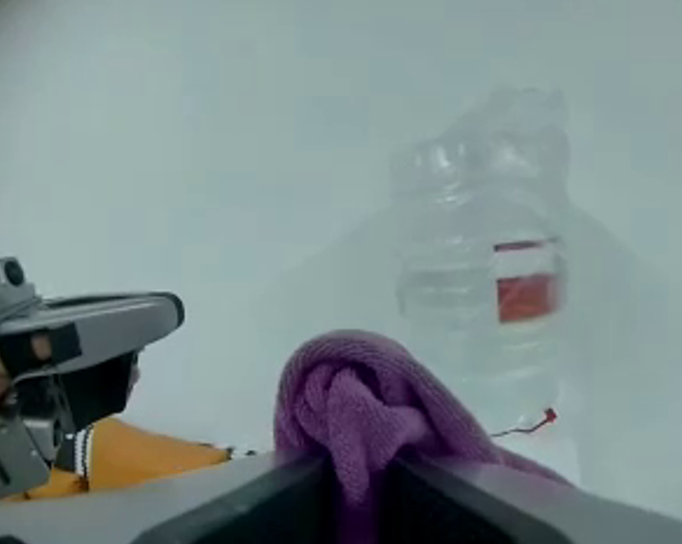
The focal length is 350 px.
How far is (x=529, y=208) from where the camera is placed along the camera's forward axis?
1.343ft

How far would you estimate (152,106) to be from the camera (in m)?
0.941

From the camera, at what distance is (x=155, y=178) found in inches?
37.36

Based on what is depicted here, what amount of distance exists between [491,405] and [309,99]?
2.549ft

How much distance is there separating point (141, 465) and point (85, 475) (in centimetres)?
37.8

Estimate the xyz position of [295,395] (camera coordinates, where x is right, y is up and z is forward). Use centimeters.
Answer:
(-1.5, -3.9, 10.7)

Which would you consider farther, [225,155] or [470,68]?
[225,155]

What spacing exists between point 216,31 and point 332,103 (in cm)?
44.6

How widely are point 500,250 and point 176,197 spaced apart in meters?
0.858

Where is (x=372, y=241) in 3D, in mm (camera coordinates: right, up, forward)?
(73, 71, 810)

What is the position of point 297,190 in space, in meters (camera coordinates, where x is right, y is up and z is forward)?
(-0.106, 0.199, 0.846)

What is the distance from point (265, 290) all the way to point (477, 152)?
0.622 meters

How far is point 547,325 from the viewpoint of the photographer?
1.410 feet

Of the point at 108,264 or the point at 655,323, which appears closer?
the point at 655,323

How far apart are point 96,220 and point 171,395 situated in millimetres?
599

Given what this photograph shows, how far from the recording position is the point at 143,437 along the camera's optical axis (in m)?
0.911

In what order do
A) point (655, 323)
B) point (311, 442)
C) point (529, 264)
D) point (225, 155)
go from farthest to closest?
point (225, 155), point (655, 323), point (529, 264), point (311, 442)

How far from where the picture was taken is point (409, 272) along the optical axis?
0.517 metres

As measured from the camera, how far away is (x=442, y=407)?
3.86 inches

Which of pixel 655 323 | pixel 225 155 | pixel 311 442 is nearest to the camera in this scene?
pixel 311 442

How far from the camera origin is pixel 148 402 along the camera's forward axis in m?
1.016

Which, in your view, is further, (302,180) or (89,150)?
(89,150)

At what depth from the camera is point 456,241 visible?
0.449 metres
